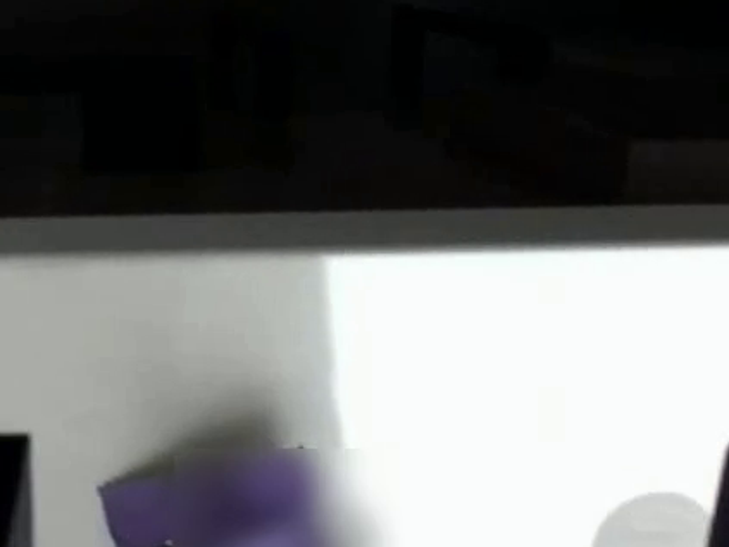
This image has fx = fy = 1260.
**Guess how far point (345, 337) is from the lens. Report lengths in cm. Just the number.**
27.7

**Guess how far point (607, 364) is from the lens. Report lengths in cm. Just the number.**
29.2

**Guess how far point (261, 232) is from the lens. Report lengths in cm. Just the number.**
27.8

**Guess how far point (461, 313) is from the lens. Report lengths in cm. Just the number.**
28.1

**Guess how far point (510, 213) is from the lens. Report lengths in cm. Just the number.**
29.6

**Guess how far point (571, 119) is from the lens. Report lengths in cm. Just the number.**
37.6

